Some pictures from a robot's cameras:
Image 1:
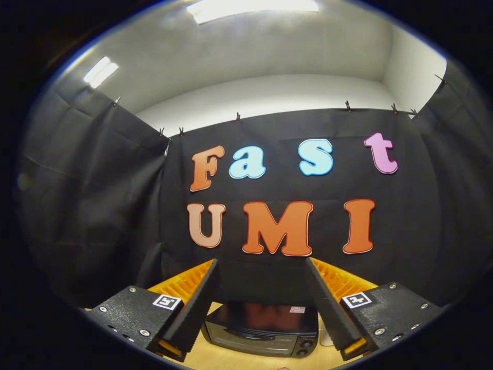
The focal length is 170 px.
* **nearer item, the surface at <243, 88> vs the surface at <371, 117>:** the surface at <371, 117>
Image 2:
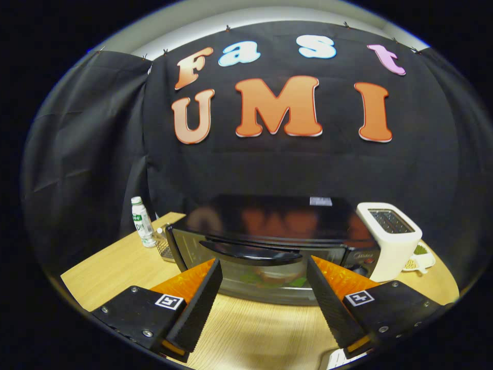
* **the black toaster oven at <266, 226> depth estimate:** 0.235 meters
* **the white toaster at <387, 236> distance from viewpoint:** 0.199 meters
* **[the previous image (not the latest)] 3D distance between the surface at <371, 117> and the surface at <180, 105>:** 2.812 meters
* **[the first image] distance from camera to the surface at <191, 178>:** 1.071 meters
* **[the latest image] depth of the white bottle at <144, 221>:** 0.435 meters
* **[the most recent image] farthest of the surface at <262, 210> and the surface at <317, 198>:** the surface at <317, 198>
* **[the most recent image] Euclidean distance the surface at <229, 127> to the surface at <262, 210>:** 0.511 meters
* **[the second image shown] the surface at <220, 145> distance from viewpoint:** 0.711 meters
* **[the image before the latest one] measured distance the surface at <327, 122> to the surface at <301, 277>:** 0.974 meters
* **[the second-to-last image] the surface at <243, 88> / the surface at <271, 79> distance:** 0.457 meters
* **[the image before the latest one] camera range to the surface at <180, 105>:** 2.470 meters
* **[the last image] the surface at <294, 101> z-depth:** 0.558 meters
